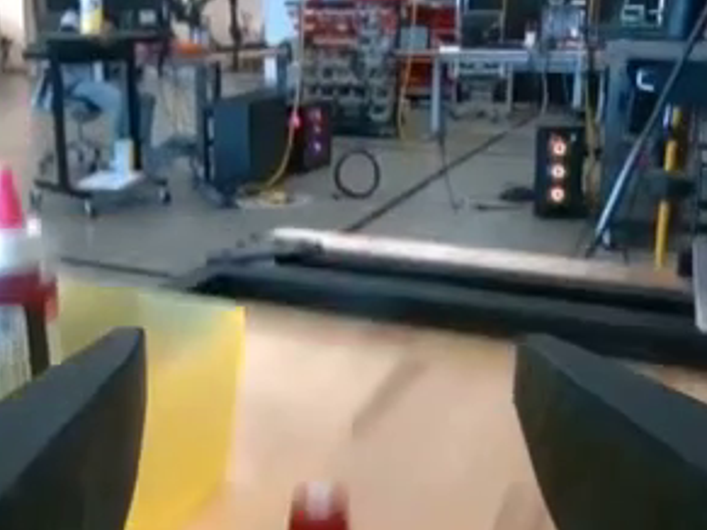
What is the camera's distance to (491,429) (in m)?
0.357

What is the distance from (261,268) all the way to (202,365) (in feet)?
0.794

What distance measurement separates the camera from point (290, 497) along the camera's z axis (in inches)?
11.86

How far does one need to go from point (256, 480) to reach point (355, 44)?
17.230 feet

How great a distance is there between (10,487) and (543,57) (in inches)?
226.43

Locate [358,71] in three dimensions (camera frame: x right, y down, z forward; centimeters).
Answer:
(1.9, -132.7, 538.0)

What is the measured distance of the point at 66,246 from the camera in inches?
136.97

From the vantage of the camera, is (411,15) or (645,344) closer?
(645,344)

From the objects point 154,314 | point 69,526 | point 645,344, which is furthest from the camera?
point 645,344

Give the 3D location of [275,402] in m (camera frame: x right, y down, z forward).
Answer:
(-0.038, 0.065, 0.375)

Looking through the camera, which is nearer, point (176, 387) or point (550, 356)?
point (550, 356)

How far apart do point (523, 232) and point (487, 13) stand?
228.7 cm

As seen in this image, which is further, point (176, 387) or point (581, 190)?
point (581, 190)

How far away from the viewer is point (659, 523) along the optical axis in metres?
0.080

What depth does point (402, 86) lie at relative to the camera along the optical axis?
548.2 centimetres

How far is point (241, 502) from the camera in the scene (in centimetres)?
29.8

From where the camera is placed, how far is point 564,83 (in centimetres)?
567.5

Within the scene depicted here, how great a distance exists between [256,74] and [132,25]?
1362 mm

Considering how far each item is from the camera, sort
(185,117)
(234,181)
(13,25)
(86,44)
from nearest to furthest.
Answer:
(86,44), (234,181), (185,117), (13,25)

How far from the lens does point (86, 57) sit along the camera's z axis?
3.837 metres

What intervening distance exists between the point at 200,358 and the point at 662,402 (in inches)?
7.90

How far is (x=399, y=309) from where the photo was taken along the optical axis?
47.4 centimetres

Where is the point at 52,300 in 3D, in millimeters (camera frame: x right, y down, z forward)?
(-122, 14, 308)
